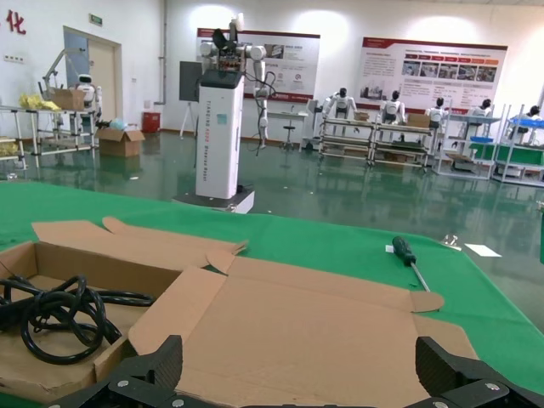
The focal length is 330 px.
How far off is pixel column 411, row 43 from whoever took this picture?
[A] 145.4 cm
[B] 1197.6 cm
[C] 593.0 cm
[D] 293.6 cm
[C]
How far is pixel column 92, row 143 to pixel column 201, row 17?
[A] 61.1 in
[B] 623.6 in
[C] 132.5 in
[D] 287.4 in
[C]
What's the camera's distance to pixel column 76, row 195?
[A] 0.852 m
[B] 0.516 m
[A]
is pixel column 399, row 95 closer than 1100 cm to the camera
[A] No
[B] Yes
[B]
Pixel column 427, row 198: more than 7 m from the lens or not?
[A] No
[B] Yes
[A]
